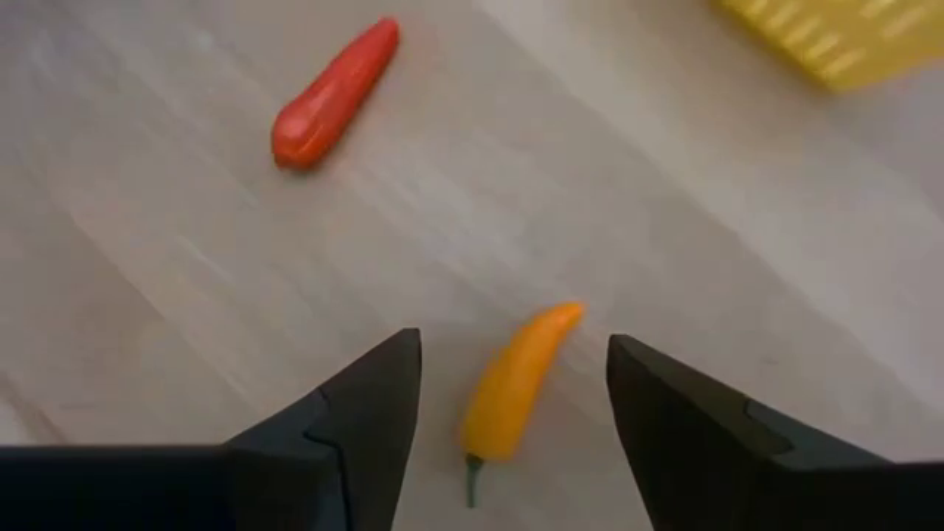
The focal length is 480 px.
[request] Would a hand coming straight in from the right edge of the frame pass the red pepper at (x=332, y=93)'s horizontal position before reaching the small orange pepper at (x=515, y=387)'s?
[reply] no
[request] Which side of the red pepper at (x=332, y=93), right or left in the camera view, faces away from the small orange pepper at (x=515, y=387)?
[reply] left
